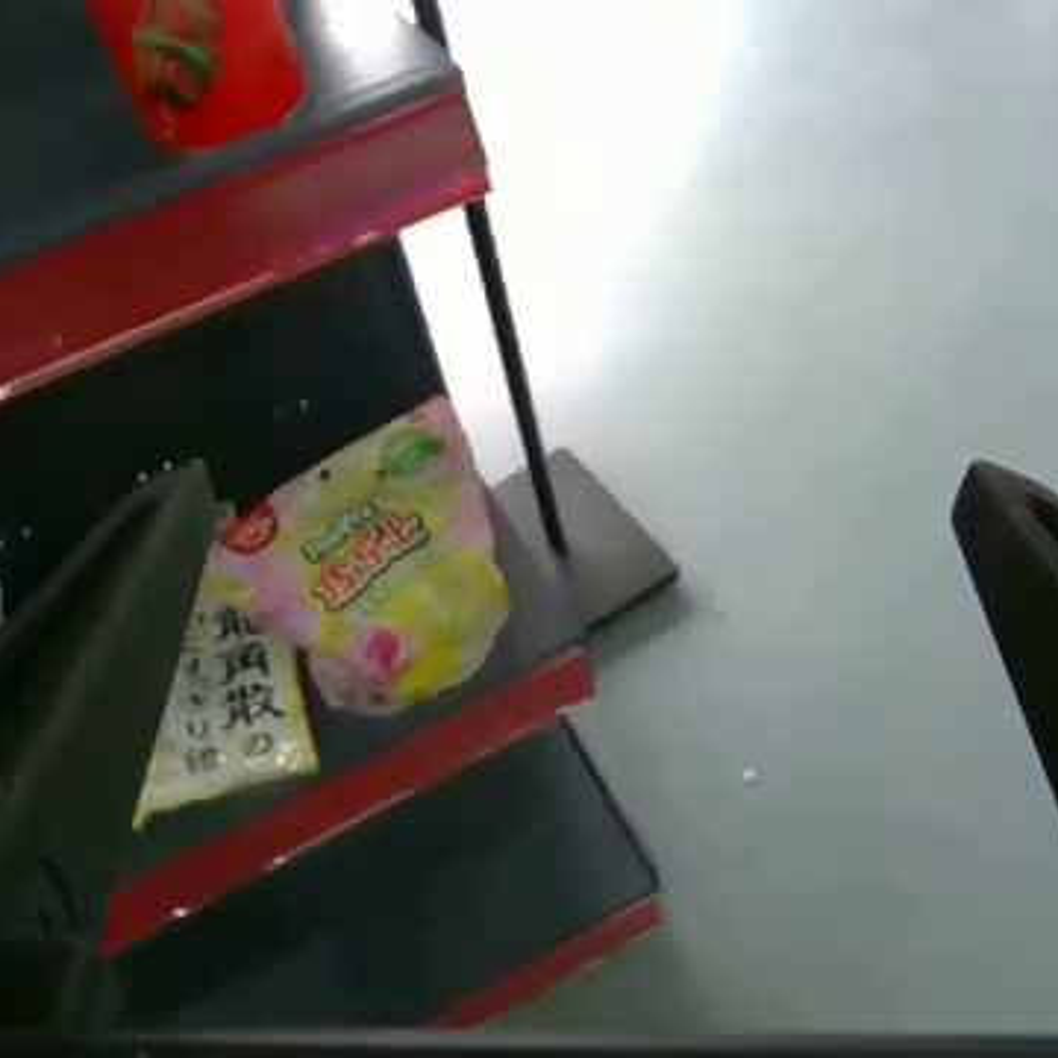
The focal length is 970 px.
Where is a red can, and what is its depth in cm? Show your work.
Pixel: (204, 54)
Endpoints: (121, 76), (304, 76)
Apparent span = 304 - 121 = 183 px
Actual span ≈ 6.4 cm
Depth = focal length * actual span / apparent span = 970 * 6.4 / 183 = 33.9 cm
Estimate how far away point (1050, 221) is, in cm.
174.0
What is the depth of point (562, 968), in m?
0.996
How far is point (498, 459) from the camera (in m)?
1.552
